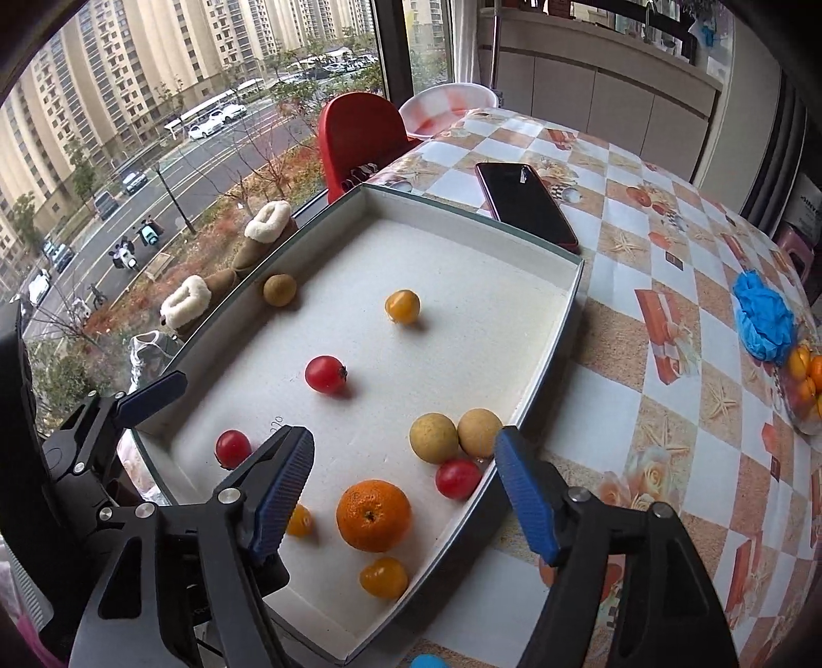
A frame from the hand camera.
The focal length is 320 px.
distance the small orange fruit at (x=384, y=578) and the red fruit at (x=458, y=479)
2.5 in

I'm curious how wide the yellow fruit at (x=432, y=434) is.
0.9 in

